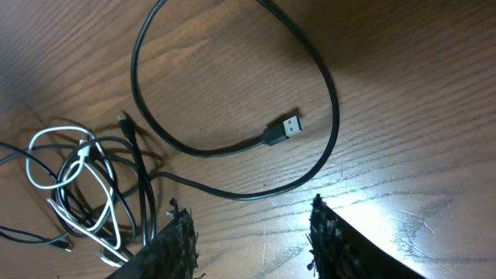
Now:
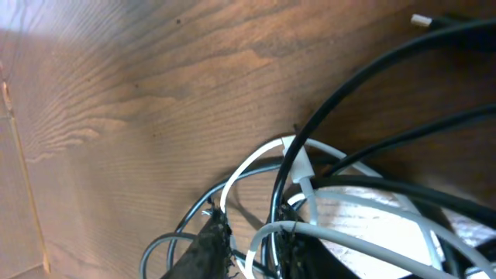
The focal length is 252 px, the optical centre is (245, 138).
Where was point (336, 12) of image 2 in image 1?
[90, 112]
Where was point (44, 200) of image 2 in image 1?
out of view
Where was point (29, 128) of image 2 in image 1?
out of view
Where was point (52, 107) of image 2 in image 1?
out of view
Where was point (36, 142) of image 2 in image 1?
out of view
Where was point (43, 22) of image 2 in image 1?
out of view
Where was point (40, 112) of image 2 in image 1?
out of view
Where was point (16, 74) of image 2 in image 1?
out of view
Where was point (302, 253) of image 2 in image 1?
on the gripper
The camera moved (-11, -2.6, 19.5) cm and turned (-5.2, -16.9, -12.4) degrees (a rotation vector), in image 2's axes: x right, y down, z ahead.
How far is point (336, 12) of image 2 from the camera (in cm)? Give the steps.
Same point in image 1: (90, 112)
Lens distortion: small
Corrected for the turn = (90, 112) rotated by (5.2, 16.9, 12.4) degrees = (187, 71)
Disparity in x = 187 - 336 = -149 px
Pixels from centre = 187 - 245 = -58 px
Depth = (focal length * move right - pixels from centre * move ahead) / disparity = (252 * (-11) - (-58) * 19.5) / (-149) = (-2772 - (-1131)) / (-149) = -1641 / (-149) = 11.0 cm
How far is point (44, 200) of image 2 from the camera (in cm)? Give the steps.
Same point in image 1: out of view, so can't triangulate
Depth: about 55.5 cm
